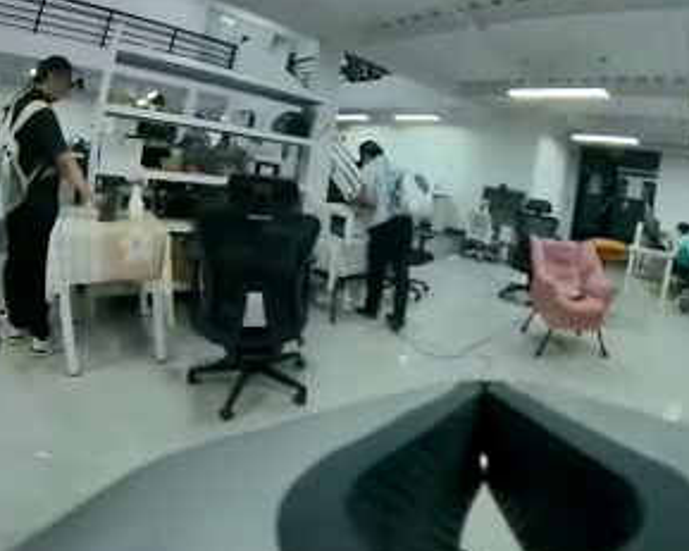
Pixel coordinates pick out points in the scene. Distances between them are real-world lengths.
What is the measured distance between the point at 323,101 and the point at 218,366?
2.594m

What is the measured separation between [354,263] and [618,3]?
9.539 feet

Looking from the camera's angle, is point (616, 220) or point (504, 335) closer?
point (504, 335)

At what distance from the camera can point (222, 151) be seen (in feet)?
10.573

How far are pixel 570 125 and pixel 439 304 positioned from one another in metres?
3.717

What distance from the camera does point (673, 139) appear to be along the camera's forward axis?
3588mm

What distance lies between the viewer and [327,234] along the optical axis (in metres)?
2.961

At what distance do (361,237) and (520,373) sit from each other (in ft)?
5.320

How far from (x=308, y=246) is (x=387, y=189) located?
131.9cm

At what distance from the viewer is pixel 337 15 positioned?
344.8cm

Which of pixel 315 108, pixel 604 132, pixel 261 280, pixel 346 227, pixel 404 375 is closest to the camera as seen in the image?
pixel 261 280

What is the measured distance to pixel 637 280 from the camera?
14.705 feet

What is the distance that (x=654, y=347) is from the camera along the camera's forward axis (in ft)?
8.427

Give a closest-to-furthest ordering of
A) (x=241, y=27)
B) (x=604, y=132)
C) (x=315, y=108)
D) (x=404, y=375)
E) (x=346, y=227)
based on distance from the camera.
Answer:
(x=404, y=375) → (x=346, y=227) → (x=315, y=108) → (x=604, y=132) → (x=241, y=27)

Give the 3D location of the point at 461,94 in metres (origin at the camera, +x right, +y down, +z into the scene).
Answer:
(1.605, -2.685, 4.679)

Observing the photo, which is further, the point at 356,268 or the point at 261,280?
the point at 356,268

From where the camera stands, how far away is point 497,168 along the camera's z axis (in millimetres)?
5209

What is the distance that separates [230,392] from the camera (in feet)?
6.588

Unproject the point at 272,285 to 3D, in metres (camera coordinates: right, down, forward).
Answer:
(-0.321, 0.045, 1.701)

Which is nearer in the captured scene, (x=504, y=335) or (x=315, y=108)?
(x=504, y=335)

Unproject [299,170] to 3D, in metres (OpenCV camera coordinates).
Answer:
(-0.510, -1.090, 3.839)

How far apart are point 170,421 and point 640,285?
6.046m

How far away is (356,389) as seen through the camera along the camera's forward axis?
6.950 feet
